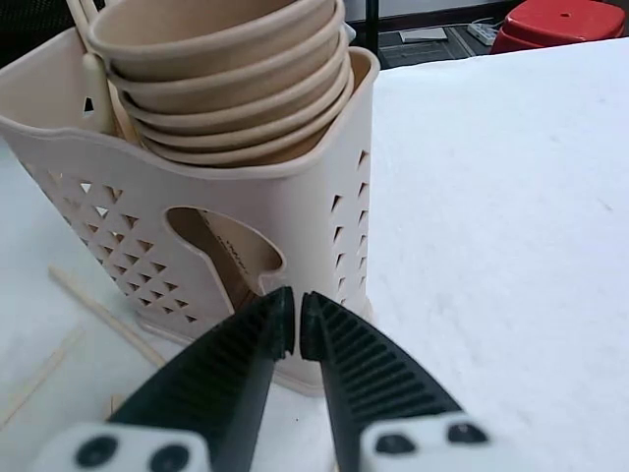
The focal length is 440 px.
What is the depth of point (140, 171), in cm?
14.7
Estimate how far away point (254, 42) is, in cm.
10.5
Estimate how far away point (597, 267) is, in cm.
27.6
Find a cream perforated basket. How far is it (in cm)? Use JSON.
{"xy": [132, 202], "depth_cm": 16.7}
